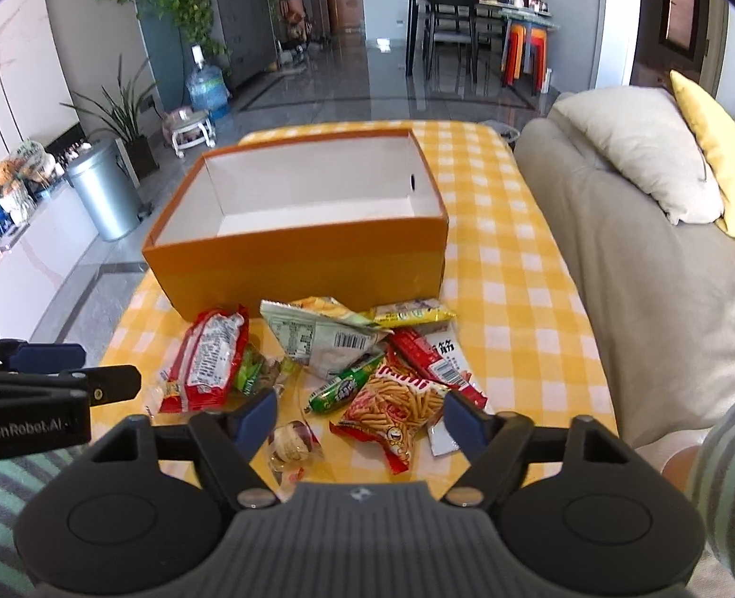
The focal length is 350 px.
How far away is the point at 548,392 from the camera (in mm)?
296

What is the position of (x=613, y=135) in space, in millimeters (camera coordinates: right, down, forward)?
(506, -341, 545)

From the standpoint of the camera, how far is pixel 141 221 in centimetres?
129.4

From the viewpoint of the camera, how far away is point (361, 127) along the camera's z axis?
28.08 inches

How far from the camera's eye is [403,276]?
0.340 meters

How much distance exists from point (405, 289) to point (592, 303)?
376 millimetres

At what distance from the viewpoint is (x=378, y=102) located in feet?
6.767

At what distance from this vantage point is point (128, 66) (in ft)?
4.789

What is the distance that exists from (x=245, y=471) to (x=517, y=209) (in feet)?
1.716

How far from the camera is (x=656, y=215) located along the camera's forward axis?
477mm

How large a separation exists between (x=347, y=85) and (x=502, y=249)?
2.542 meters

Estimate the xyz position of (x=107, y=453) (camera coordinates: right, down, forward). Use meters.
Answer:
(-0.060, 0.035, 0.060)

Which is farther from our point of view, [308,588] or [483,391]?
[483,391]

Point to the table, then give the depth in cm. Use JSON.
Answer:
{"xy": [509, 300], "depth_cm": 37.3}

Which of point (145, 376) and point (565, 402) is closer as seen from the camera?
point (565, 402)

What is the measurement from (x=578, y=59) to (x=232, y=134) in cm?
237.5

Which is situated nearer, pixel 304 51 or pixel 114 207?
pixel 114 207

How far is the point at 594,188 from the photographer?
581 millimetres

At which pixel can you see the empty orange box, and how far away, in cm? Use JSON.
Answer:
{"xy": [301, 271], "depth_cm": 32.8}
